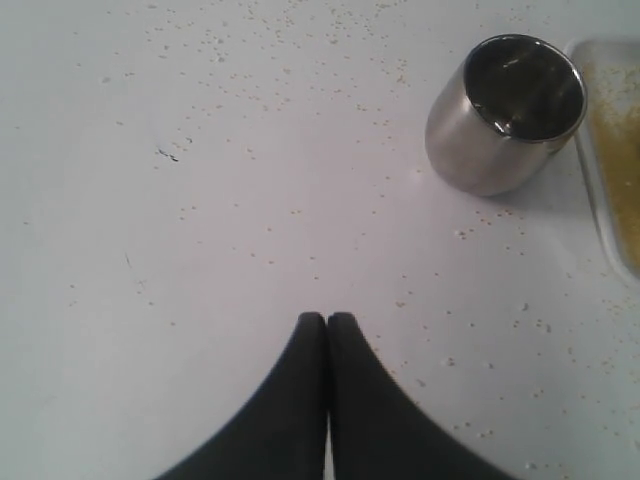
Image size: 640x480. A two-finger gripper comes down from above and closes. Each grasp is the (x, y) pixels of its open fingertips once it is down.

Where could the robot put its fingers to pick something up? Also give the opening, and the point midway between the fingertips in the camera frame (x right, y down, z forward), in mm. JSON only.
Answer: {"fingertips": [[435, 74], [570, 165]], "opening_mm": 90, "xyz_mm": [103, -56, 279]}

